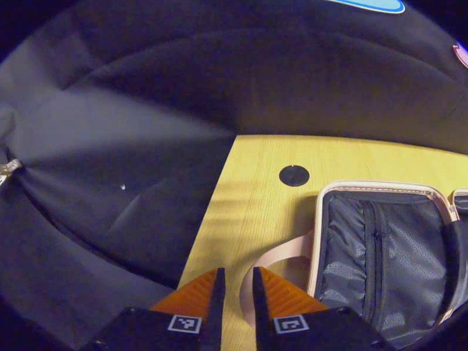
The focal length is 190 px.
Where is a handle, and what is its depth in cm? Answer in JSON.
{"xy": [268, 257], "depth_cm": 21.6}
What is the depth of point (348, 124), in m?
0.33
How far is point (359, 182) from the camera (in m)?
0.23
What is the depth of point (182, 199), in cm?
46.0
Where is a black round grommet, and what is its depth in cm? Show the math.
Position in the image: (293, 175)
Endpoints: (279, 176), (309, 176)
Apparent span = 309 - 279 = 30 px
True span ~ 5.8 cm
Distance = focal length * true span / apparent span = 190 * 5.8 / 30 = 36.7 cm
